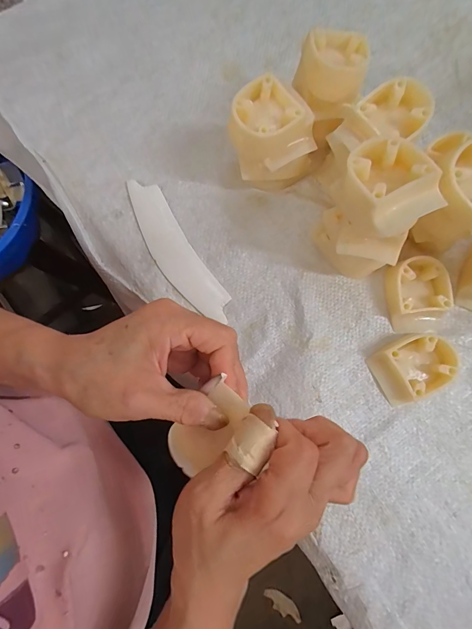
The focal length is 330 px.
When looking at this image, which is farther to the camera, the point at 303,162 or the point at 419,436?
the point at 303,162

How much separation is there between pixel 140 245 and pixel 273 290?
0.126 m

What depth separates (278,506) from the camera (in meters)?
0.152

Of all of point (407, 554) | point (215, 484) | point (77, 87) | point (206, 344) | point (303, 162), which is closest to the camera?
point (215, 484)

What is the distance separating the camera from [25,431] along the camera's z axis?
0.226m

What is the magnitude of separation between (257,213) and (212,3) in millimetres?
258

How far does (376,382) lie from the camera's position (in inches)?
10.94

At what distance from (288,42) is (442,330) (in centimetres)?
33.1

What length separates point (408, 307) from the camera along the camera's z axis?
0.898ft

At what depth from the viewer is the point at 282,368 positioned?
0.909ft

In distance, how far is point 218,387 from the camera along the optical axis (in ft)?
0.620

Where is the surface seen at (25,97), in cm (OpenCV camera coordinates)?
(-20.4, -21.1, 32.3)

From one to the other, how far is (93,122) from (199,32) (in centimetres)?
15.4

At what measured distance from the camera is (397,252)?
249 mm

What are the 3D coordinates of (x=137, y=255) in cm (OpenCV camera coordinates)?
(-8.8, -5.2, 29.7)

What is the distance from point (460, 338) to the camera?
0.935 feet

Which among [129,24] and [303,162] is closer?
[303,162]

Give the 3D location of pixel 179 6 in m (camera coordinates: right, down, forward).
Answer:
(-0.062, -0.335, 0.362)

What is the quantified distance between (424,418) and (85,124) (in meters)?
0.408

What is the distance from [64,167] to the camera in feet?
1.024

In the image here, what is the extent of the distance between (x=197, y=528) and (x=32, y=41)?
1.516 feet

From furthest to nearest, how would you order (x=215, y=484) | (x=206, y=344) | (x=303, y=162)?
(x=303, y=162), (x=206, y=344), (x=215, y=484)

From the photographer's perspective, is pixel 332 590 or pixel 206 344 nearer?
pixel 206 344
